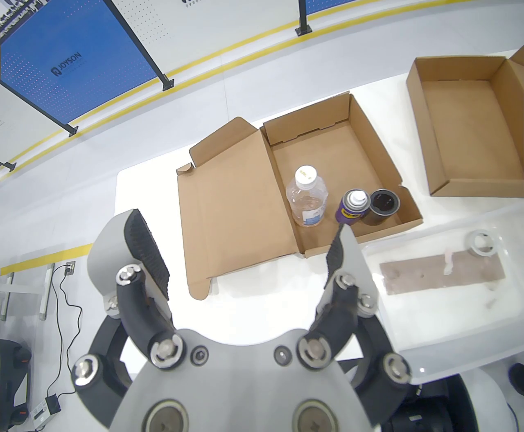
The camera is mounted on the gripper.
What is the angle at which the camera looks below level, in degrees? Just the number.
69

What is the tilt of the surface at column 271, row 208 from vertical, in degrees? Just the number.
76

